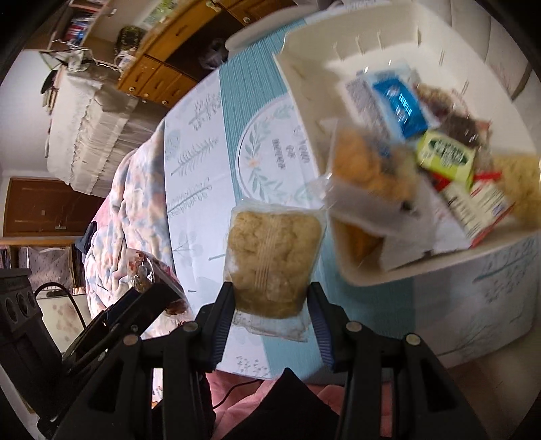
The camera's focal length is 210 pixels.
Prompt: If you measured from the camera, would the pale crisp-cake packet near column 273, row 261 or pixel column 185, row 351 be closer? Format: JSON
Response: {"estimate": "pixel column 185, row 351"}

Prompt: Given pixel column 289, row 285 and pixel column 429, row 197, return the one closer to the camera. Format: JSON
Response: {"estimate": "pixel column 289, row 285"}

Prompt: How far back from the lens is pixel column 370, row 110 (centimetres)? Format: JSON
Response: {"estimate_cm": 18.7}

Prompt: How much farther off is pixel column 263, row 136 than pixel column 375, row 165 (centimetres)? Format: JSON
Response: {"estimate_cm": 16.3}

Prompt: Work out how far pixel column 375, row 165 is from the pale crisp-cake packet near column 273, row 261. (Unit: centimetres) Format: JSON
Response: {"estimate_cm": 10.5}

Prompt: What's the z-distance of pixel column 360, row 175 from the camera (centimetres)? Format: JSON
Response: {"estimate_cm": 13.8}

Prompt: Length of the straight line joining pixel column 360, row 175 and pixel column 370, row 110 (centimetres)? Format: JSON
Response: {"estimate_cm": 12.0}

